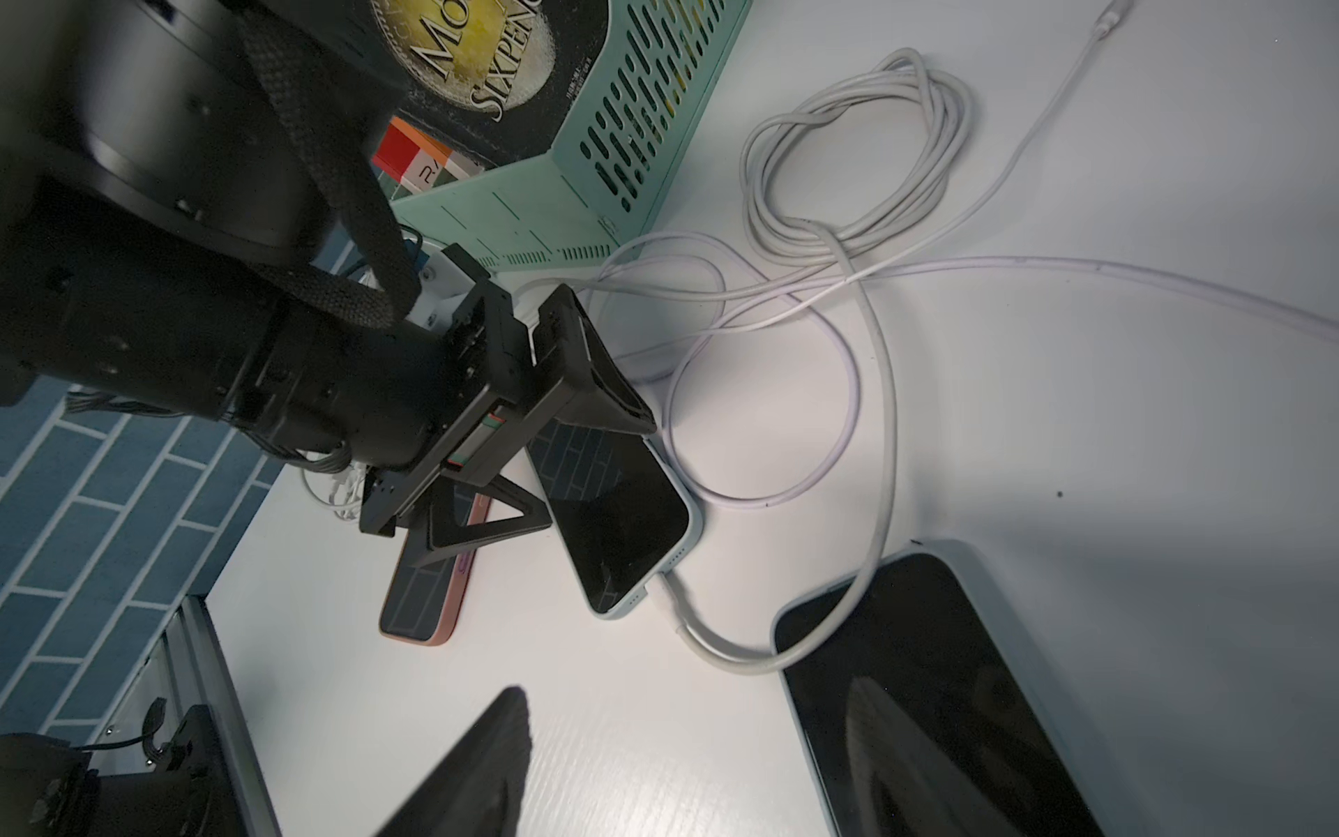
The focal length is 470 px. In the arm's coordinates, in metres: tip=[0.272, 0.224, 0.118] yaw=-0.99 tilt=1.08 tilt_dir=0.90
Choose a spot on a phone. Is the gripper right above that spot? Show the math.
Phone: pixel (616, 522)
Where the gripper would land: (814, 712)
Offset right in the image: about -0.094 m
Offset up in the image: about 0.083 m
Image right, in the arm's axes = (cos(yaw), sin(yaw)) = (cos(-0.99), sin(-0.99)) = (0.549, -0.836)
Image up, in the arm's axes = (-sin(yaw), cos(yaw)) = (0.836, 0.549)
Move = offset right * image right + offset up * image up = -0.094 * (0.549, -0.836) + 0.083 * (0.836, 0.549) = (0.018, 0.124) m
Target = tip + move = (0.272, 0.224) + (0.018, 0.124) = (0.290, 0.348) m
Length of the move = sqrt(0.018^2 + 0.124^2) = 0.125 m
Lined up (within 0.02 m)? 0.125 >= 0.02, so no
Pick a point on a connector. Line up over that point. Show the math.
Connector: pixel (663, 589)
Where the gripper would land: (814, 712)
Offset right in the image: about -0.066 m
Offset up in the image: about 0.047 m
Image right, in the arm's axes = (cos(yaw), sin(yaw)) = (cos(-0.99), sin(-0.99)) = (0.549, -0.836)
Image up, in the arm's axes = (-sin(yaw), cos(yaw)) = (0.836, 0.549)
Move = offset right * image right + offset up * image up = -0.066 * (0.549, -0.836) + 0.047 * (0.836, 0.549) = (0.003, 0.081) m
Target = tip + move = (0.272, 0.224) + (0.003, 0.081) = (0.275, 0.305) m
Length of the move = sqrt(0.003^2 + 0.081^2) = 0.081 m
Lined up to begin with (within 0.02 m)? 0.081 >= 0.02, so no
